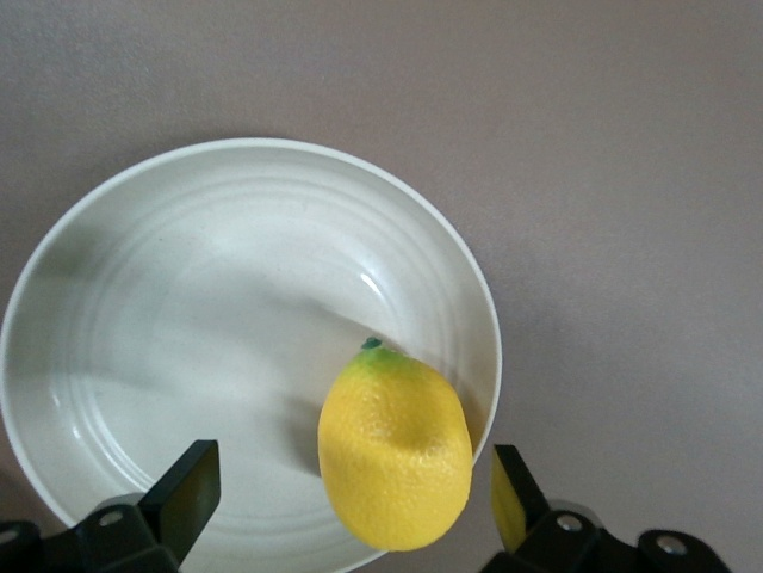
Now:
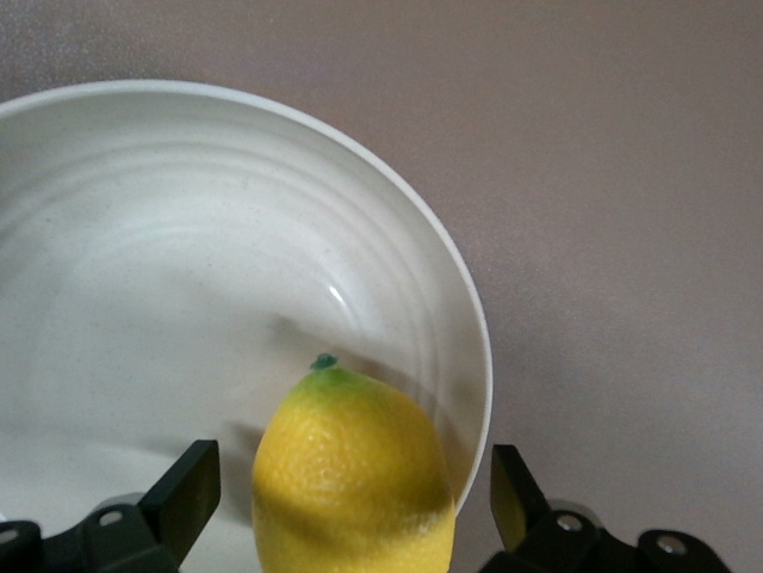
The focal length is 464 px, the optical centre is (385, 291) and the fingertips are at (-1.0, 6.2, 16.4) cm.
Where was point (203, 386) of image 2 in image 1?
[274, 362]
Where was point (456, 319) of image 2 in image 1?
[472, 309]
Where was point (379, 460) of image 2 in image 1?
[415, 415]
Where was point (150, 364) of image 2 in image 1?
[235, 346]
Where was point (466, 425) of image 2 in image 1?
[481, 392]
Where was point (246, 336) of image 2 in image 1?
[307, 324]
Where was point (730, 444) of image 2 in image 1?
[712, 410]
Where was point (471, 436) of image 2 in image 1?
[485, 400]
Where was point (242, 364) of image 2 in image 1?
[305, 346]
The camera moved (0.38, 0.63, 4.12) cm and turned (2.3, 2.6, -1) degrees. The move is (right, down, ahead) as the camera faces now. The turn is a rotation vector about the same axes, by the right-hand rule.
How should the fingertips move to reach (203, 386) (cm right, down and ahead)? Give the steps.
Same point in image 1: (274, 362)
Lens distortion: small
Without the rotation = (274, 362) rotated by (-2.3, -2.6, 1) degrees = (249, 380)
Disparity in x = 249 − 203 = 46 px
Pixels from centre = 249 − 385 = -136 px
Depth = (focal length × move right − pixels from centre × move ahead) / disparity = (464 × 0.38 − (-136) × 4.12) / 46 = (176.32 − (-560.32)) / 46 = 736.64 / 46 = 16.0 cm
Right of the camera = (x − centre x) × depth / focal length = (203 − 385) × 16.0 / 464 = -6.3 cm
Down from the camera = (y − centre y) × depth / focal length = (386 − 291) × 16.0 / 464 = 3.3 cm
From the fingertips = (right, down, depth) − fingertips = (-6.3, 3.3, 16.0) − (-1.0, 6.2, 16.4) = (-5.3, -2.9, -0.4) cm
Between the fingers? no
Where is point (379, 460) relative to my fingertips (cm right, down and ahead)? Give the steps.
Same point in image 1: (415, 415)
Lens distortion: small
Without the rotation = (415, 415) rotated by (-2.3, -2.6, 1) degrees = (392, 435)
Disparity in y = 435 − 460 = -25 px
Pixels from centre = 435 − 291 = 144 px
Depth = (focal length × move down − pixels from centre × move ahead) / disparity = (464 × 0.63 − 144 × 4.12) / (-25) = (292.32 − 593.28) / (-25) = -300.96 / (-25) = 12.0 cm
Right of the camera = (x − centre x) × depth / focal length = (379 − 385) × 12.0 / 464 = -0.2 cm
Down from the camera = (y − centre y) × depth / focal length = (460 − 291) × 12.0 / 464 = 4.4 cm
From the fingertips = (right, down, depth) − fingertips = (-0.2, 4.4, 12.0) − (-1.0, 6.2, 16.4) = (0.8, -1.8, -4.4) cm
Between the fingers? no
